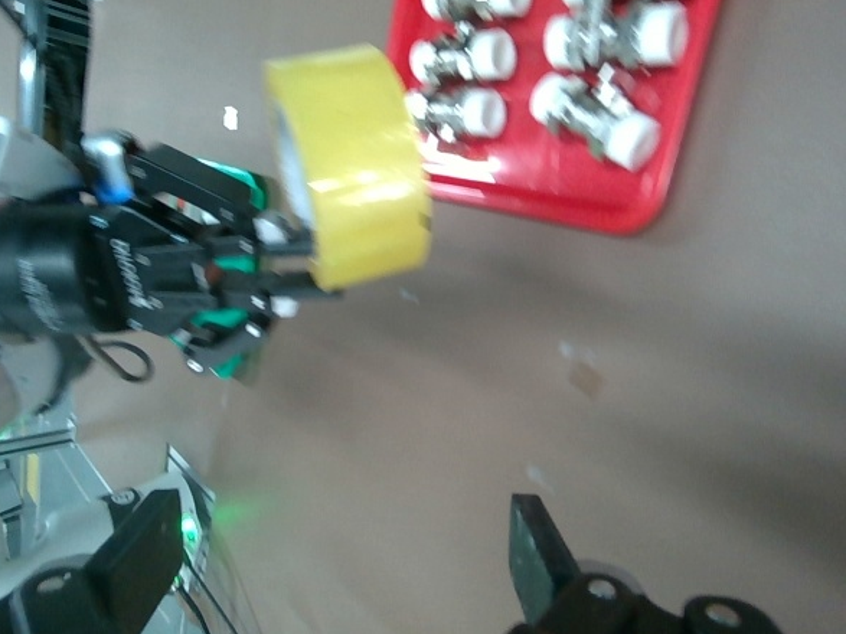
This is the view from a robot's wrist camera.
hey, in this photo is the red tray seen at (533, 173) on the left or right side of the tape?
right
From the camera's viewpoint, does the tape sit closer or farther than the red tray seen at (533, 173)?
closer
